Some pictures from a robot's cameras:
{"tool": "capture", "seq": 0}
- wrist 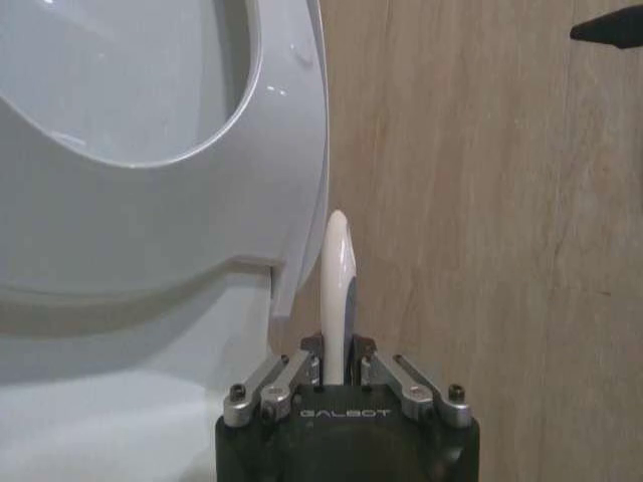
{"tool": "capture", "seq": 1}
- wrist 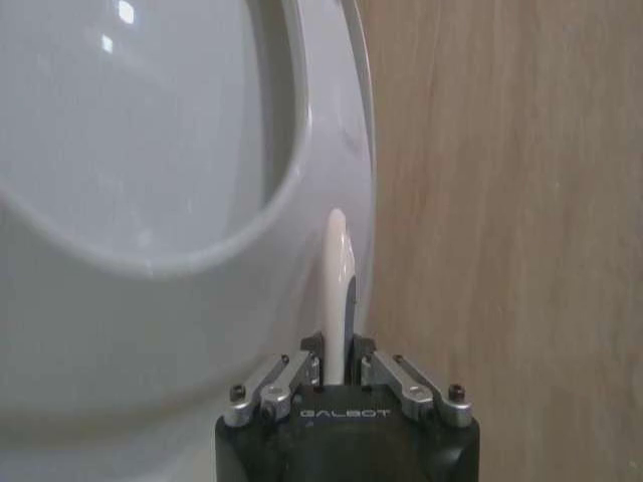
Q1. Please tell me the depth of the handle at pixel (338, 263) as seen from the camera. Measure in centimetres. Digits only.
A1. 20.5

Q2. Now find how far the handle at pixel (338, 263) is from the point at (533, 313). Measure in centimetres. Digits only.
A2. 39.4

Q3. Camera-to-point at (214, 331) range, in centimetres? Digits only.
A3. 19.7

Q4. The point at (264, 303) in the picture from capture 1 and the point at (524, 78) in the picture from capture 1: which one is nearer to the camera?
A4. point at (264, 303) in the picture from capture 1

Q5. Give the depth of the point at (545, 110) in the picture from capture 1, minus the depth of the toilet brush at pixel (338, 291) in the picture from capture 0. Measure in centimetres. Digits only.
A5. 30.4

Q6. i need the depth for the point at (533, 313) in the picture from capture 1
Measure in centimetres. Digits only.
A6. 46.3

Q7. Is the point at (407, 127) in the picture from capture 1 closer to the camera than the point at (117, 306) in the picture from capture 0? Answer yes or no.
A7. No.

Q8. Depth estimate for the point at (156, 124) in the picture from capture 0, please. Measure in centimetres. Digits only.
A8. 26.9

